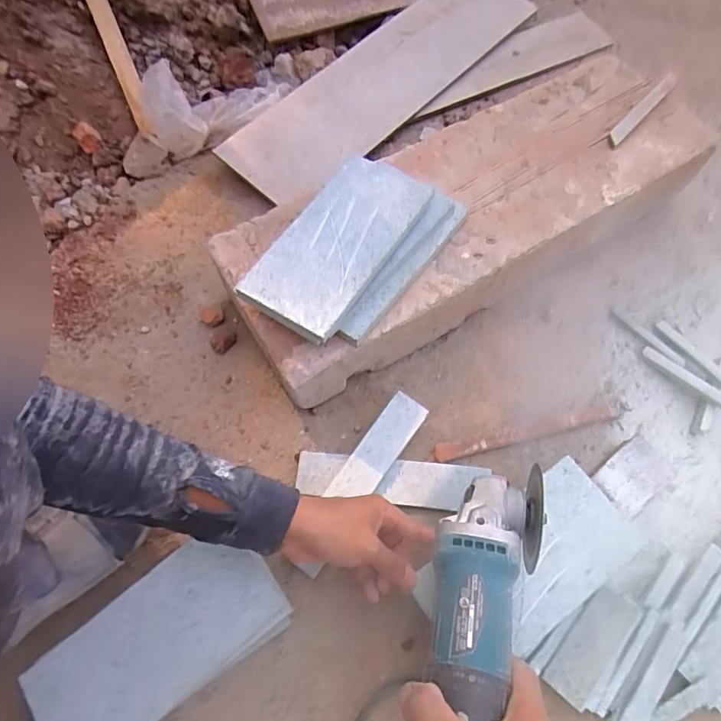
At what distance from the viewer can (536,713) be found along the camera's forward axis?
11.16 inches

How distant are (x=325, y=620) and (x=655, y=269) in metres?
0.577

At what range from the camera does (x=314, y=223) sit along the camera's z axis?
1.507 ft

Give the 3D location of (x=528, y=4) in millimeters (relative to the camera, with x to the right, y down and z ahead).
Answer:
(288, -611, 808)

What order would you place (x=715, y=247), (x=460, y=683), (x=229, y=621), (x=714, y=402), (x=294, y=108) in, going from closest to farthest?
(x=460, y=683) < (x=229, y=621) < (x=714, y=402) < (x=715, y=247) < (x=294, y=108)

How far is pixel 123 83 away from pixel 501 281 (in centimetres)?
62.0

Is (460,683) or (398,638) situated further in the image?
(398,638)

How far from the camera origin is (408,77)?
714 millimetres

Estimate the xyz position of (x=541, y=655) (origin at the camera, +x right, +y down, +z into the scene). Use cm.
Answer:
(16.2, 26.3, 42.1)

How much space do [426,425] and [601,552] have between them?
0.204 metres

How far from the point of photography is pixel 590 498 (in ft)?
1.465

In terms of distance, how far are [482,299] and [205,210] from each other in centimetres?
40.1

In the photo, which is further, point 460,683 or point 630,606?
point 630,606

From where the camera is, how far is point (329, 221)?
1.506 ft

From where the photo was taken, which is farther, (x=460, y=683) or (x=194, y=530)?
(x=194, y=530)

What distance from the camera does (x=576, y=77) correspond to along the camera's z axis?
61.4 cm

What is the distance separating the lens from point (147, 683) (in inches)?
15.22

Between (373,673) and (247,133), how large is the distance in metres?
0.667

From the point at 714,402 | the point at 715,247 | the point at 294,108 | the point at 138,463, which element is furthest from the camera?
the point at 294,108

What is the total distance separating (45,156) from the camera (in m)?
0.679

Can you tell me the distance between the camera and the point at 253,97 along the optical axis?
73.3cm

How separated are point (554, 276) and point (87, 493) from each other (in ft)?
1.818

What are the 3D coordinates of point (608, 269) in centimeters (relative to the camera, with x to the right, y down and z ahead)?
(32.0, -11.8, 60.8)
